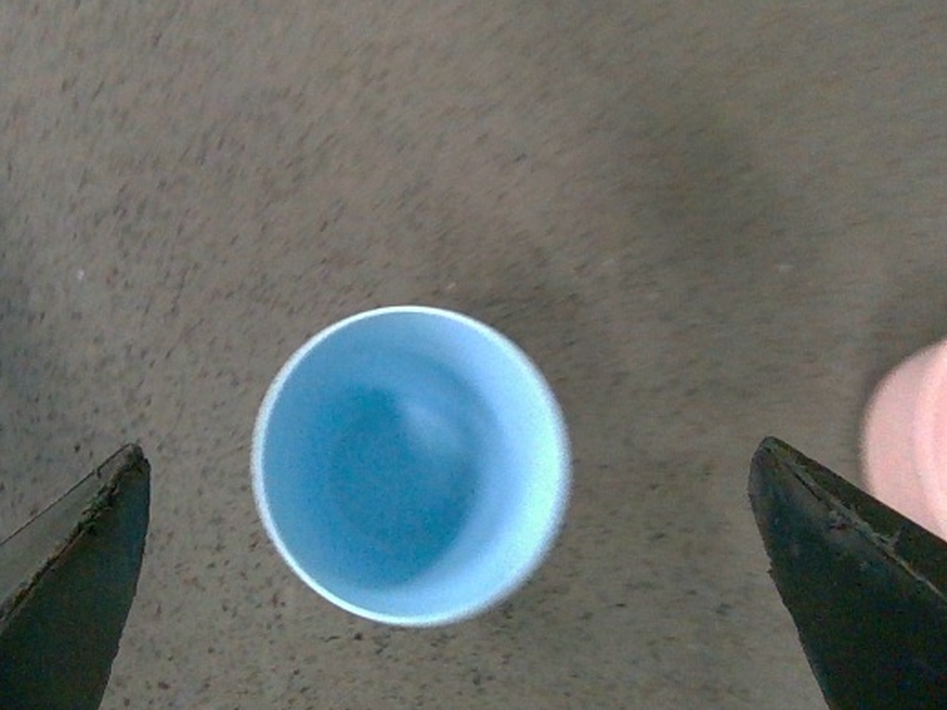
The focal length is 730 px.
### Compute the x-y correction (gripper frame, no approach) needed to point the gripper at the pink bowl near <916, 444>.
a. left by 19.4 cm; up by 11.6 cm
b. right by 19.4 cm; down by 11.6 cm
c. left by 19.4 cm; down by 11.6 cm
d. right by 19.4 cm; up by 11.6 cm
b. right by 19.4 cm; down by 11.6 cm

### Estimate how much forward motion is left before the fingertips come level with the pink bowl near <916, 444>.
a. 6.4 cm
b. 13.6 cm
b. 13.6 cm

